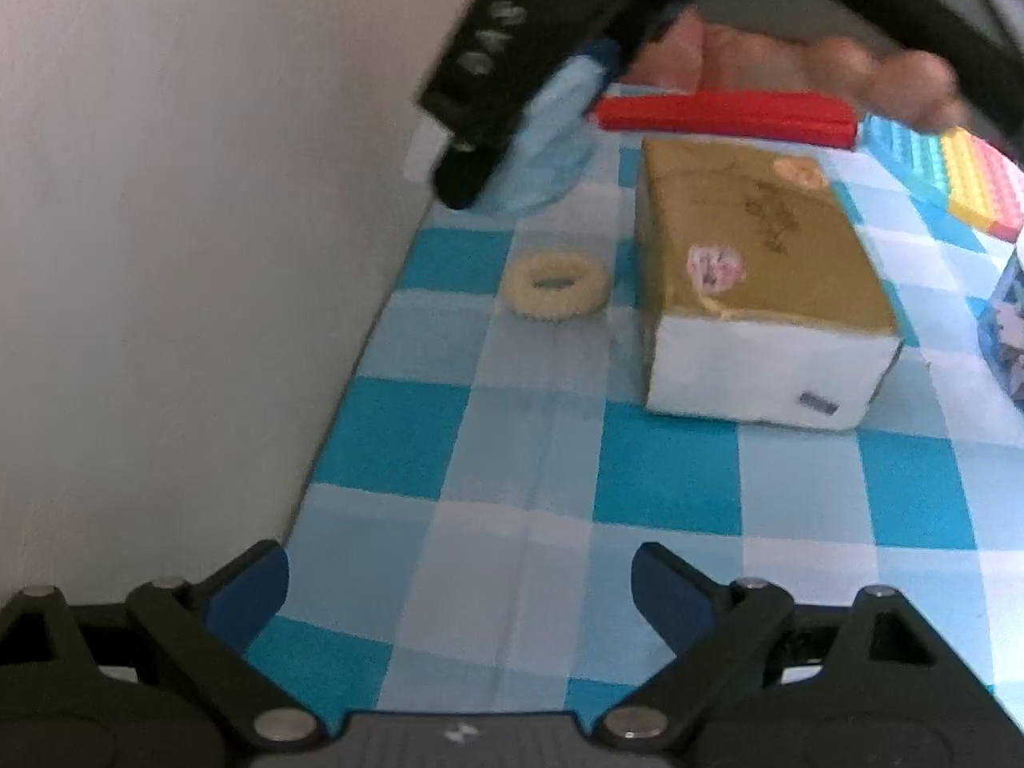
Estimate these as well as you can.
* **breadth of the cream scrunchie (mm):** 52
* **greater camera distance (the cream scrunchie, the cloth at (496, 471)):** cream scrunchie
